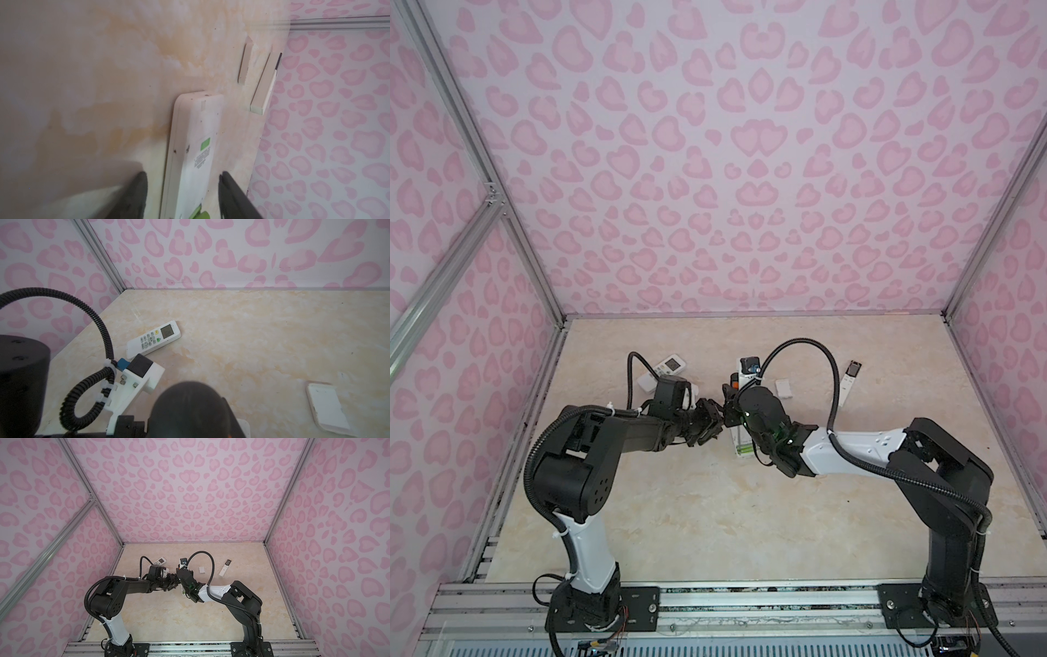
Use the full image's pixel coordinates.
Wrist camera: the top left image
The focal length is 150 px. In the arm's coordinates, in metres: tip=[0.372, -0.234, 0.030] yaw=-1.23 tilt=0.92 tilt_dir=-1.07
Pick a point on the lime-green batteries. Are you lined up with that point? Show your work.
Lime-green batteries: pixel (202, 217)
Spot straight below the gripper: (157, 165)
Gap right in the picture ~ 0.036 m
Gap up in the picture ~ -0.078 m
Picture right, in the arm's axes = (cos(yaw), sin(yaw)) = (cos(-1.23), sin(-1.23)) = (0.334, -0.942)
Picture up, in the arm's axes = (-sin(yaw), cos(yaw)) = (0.942, 0.334)
Move = gap right * picture right + gap up * picture up = 0.036 * (0.334, -0.942) + (-0.078) * (0.942, 0.334) = (-0.061, -0.060) m
New position = tip + move = (0.372, -0.234) + (-0.061, -0.060) = (0.311, -0.294) m
Length of the move = sqrt((-0.061)**2 + (-0.060)**2) = 0.086 m
Lined up (within 0.02 m)? 0.086 >= 0.02, so no
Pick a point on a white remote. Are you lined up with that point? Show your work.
White remote: pixel (196, 135)
Spot straight below the gripper: (157, 165)
Gap right in the picture ~ 0.022 m
Gap up in the picture ~ 0.020 m
Picture right, in the arm's axes = (cos(yaw), sin(yaw)) = (cos(-1.23), sin(-1.23)) = (0.334, -0.942)
Picture up, in the arm's axes = (-sin(yaw), cos(yaw)) = (0.942, 0.334)
Move = gap right * picture right + gap up * picture up = 0.022 * (0.334, -0.942) + 0.020 * (0.942, 0.334) = (0.026, -0.014) m
New position = tip + move = (0.372, -0.234) + (0.026, -0.014) = (0.398, -0.248) m
Length of the move = sqrt(0.026**2 + (-0.014)**2) = 0.030 m
Lined up (within 0.02 m)? 0.030 >= 0.02, so no
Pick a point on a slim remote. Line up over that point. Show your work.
Slim remote: pixel (263, 82)
Spot straight below the gripper: (157, 165)
Gap right in the picture ~ 0.306 m
Gap up in the picture ~ -0.005 m (measured in the arm's xy plane; from this camera angle, the point appears above the landing spot)
Picture right, in the arm's axes = (cos(yaw), sin(yaw)) = (cos(-1.23), sin(-1.23)) = (0.334, -0.942)
Picture up, in the arm's axes = (-sin(yaw), cos(yaw)) = (0.942, 0.334)
Move = gap right * picture right + gap up * picture up = 0.306 * (0.334, -0.942) + (-0.005) * (0.942, 0.334) = (0.097, -0.290) m
New position = tip + move = (0.372, -0.234) + (0.097, -0.290) = (0.469, -0.524) m
Length of the move = sqrt(0.097**2 + (-0.290)**2) = 0.306 m
Lined up before moving (within 0.02 m)? 0.306 >= 0.02, so no
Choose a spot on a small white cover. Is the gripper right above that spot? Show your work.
Small white cover: pixel (244, 63)
Spot straight below the gripper: (157, 165)
Gap right in the picture ~ 0.160 m
Gap up in the picture ~ 0.050 m
Picture right, in the arm's axes = (cos(yaw), sin(yaw)) = (cos(-1.23), sin(-1.23)) = (0.334, -0.942)
Picture up, in the arm's axes = (-sin(yaw), cos(yaw)) = (0.942, 0.334)
Move = gap right * picture right + gap up * picture up = 0.160 * (0.334, -0.942) + 0.050 * (0.942, 0.334) = (0.101, -0.134) m
New position = tip + move = (0.372, -0.234) + (0.101, -0.134) = (0.473, -0.368) m
Length of the move = sqrt(0.101**2 + (-0.134)**2) = 0.168 m
Lined up (within 0.02 m)? 0.168 >= 0.02, so no
